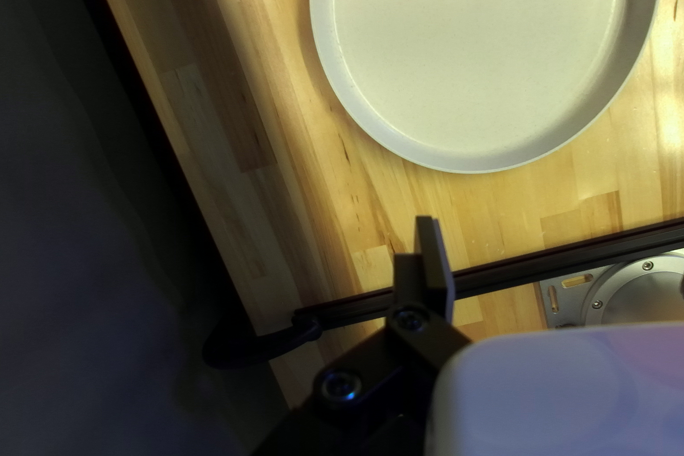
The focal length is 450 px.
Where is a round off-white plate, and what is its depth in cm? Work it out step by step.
Location: (475, 77)
Edges: (331, 83), (623, 83)
Size in the image = 623 - 331 = 292 px
Real size: about 22.3 cm
Distance = focal length * real size / size in the image = 450 * 22.3 / 292 = 34.4 cm
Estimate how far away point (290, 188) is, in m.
0.403
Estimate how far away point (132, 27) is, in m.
0.359
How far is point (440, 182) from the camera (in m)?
0.397
